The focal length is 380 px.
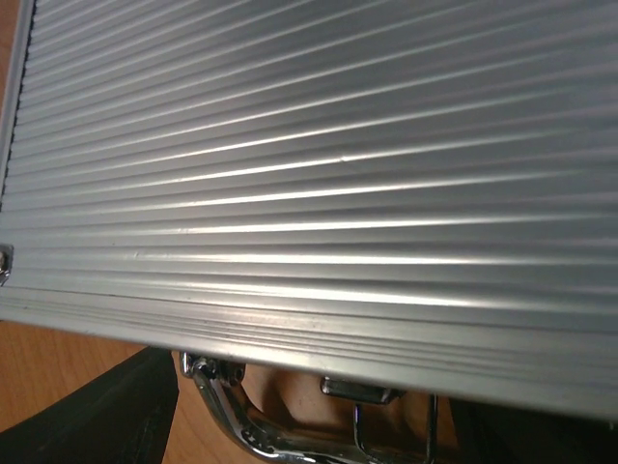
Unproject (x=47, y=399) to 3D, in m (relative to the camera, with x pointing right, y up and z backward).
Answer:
(-0.127, -0.081, -0.181)

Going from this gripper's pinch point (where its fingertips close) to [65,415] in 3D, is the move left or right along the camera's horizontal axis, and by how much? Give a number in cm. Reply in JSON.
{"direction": "left", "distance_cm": 4.0}

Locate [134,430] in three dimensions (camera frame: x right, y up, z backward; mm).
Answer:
(-36, -41, -77)

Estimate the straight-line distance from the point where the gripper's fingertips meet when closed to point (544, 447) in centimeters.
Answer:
5.1

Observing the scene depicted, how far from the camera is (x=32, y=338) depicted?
7.69 inches

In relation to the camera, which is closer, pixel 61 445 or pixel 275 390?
pixel 61 445

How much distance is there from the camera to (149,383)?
8.1 centimetres

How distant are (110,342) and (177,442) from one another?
0.182ft

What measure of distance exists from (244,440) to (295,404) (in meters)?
0.018

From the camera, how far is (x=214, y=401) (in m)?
0.110

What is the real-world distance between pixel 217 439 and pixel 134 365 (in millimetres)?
69

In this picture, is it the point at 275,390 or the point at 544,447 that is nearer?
the point at 544,447

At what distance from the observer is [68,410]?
61mm

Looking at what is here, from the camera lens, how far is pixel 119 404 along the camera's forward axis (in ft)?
0.227

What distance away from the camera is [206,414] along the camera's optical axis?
0.442 ft

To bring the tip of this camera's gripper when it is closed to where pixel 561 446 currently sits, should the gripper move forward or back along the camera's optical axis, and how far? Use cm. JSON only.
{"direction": "back", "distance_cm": 4.1}

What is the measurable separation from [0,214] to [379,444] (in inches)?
5.55

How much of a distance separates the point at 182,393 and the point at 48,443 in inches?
3.70

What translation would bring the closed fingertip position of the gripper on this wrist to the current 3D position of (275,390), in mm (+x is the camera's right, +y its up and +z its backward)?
(-12, -18, -28)

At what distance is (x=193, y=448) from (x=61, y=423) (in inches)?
3.61

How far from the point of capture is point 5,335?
0.684 feet

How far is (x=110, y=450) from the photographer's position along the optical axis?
0.068m

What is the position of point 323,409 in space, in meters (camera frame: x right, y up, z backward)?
(0.004, -0.054, -0.115)

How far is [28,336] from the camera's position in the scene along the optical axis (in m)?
0.197
